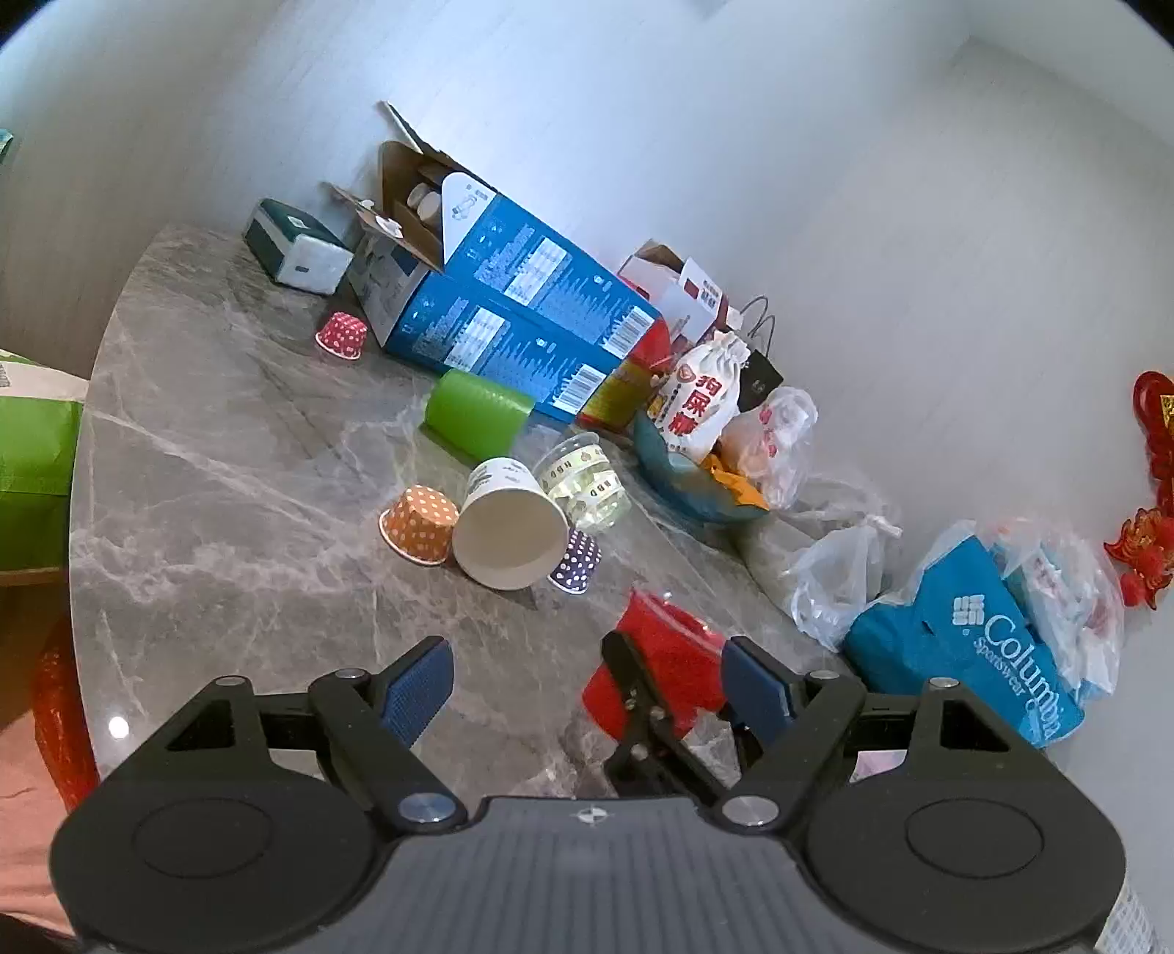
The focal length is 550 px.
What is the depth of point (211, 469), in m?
0.25
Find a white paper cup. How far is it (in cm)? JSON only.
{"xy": [507, 525], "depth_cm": 32.5}
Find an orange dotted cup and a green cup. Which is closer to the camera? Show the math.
Orange dotted cup: at (419, 525), depth ≈ 30.5 cm
Green cup: at (472, 412), depth ≈ 43.9 cm
Comparison: 30.5 < 43.9
Answer: orange dotted cup
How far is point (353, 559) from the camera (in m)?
0.28
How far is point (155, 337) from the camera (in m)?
0.28
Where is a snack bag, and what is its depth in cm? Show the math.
Position in the image: (697, 404)
Opposite edges: (672, 371), (735, 413)
Span in the image = √((735 − 672)² + (413 − 371)²) = 76 px
True span ≈ 10.4 cm
Distance = focal length × true span ÷ span in the image = 550 × 10.4 ÷ 76 = 75.3 cm
